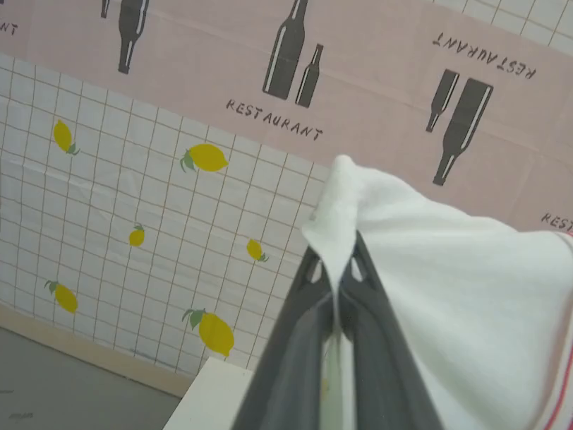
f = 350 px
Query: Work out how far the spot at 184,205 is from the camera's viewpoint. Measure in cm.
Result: 69.1 cm
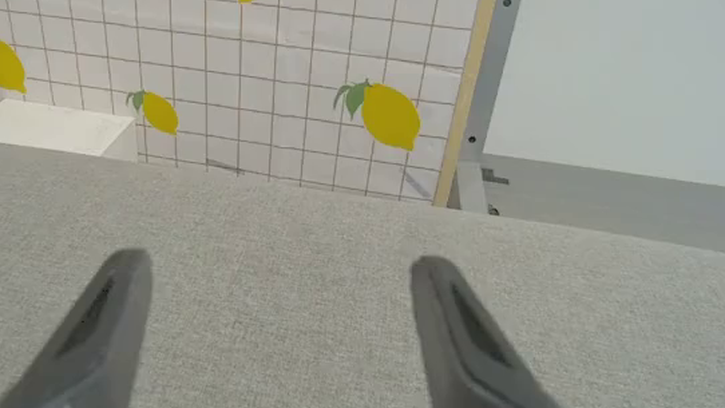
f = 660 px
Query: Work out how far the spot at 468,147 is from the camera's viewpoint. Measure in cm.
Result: 113.0 cm
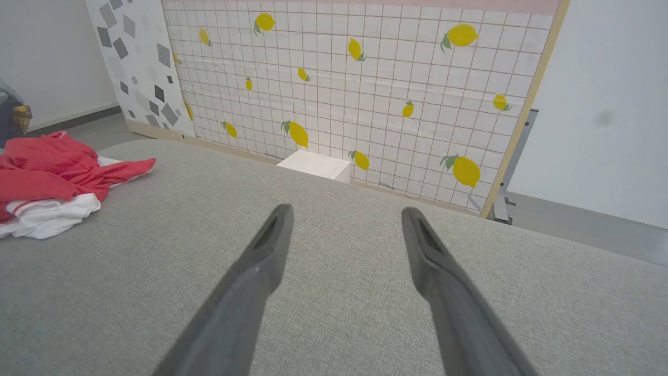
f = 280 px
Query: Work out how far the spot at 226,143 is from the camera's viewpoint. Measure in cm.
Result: 123.1 cm
